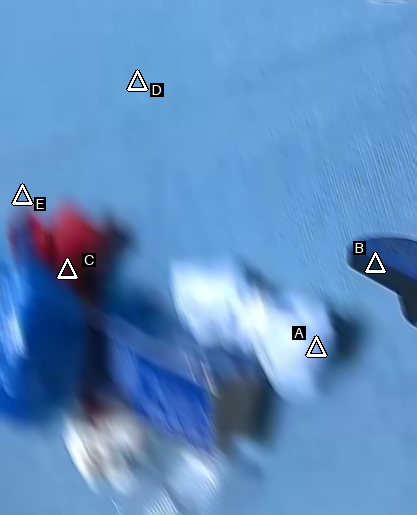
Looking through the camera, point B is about 10.7 centimeters away.
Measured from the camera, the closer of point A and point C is point A.
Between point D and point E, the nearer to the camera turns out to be point D.
